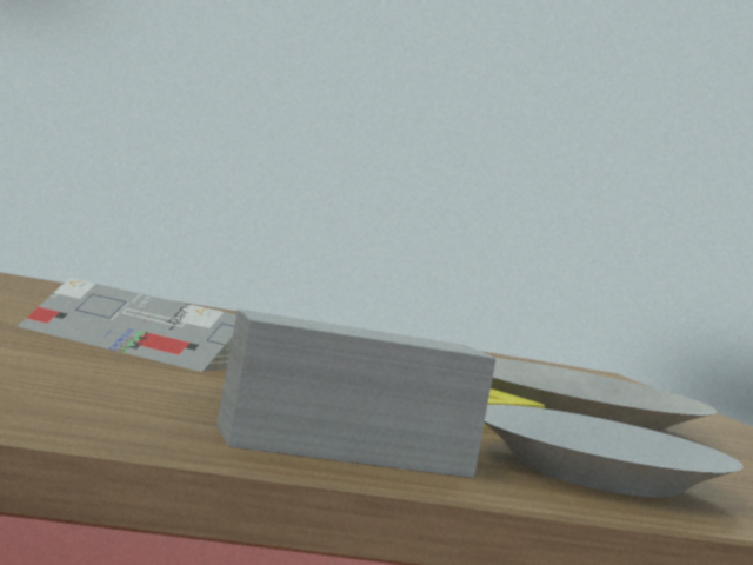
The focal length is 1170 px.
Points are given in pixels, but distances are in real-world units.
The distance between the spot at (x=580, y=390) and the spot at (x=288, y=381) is 452 millimeters.
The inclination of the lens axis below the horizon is 2°.
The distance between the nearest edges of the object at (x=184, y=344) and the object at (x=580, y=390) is 153 millimeters.
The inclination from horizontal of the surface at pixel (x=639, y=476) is 33°.
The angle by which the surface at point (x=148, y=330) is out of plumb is 55°.
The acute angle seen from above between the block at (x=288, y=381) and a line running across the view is 15°.
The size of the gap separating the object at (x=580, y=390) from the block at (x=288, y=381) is 189 millimeters.
